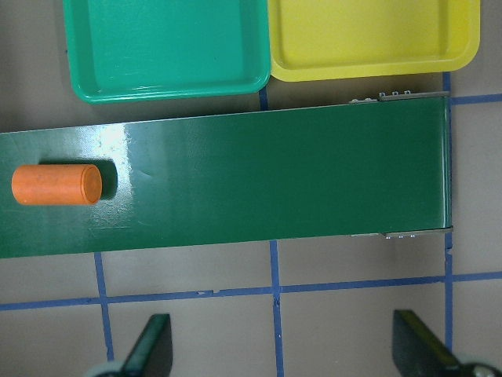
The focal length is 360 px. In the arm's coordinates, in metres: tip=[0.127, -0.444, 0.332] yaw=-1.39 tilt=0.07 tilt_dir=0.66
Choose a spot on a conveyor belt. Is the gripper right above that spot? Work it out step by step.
Conveyor belt: at (274, 181)
Where the gripper would land: (270, 225)
Error right in the picture ≈ 0.006 m
Error up in the picture ≈ 0.053 m
Picture right, in the arm's axes = (cos(yaw), sin(yaw)) = (cos(-1.39), sin(-1.39)) = (0.180, -0.984)
Picture up, in the arm's axes = (-sin(yaw), cos(yaw)) = (0.984, 0.180)
Move = error right × picture right + error up × picture up = 0.006 × (0.180, -0.984) + 0.053 × (0.984, 0.180) = (0.053, 0.004) m
New position = tip + move = (0.127, -0.444) + (0.053, 0.004) = (0.180, -0.440) m
Length of the move = √(0.053² + 0.004²) = 0.053 m
Lined up (within 0.02 m)? 0.053 ≥ 0.02, so no
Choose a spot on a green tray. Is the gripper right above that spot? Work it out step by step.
Green tray: at (165, 48)
Where the gripper would land: (270, 225)
Error right in the picture ≈ -0.130 m
Error up in the picture ≈ 0.225 m
Picture right, in the arm's axes = (cos(yaw), sin(yaw)) = (cos(-1.39), sin(-1.39)) = (0.180, -0.984)
Picture up, in the arm's axes = (-sin(yaw), cos(yaw)) = (0.984, 0.180)
Move = error right × picture right + error up × picture up = -0.130 × (0.180, -0.984) + 0.225 × (0.984, 0.180) = (0.198, 0.168) m
New position = tip + move = (0.127, -0.444) + (0.198, 0.168) = (0.325, -0.276) m
Length of the move = √(0.198² + 0.168²) = 0.260 m
Lined up (within 0.02 m)? 0.260 ≥ 0.02, so no
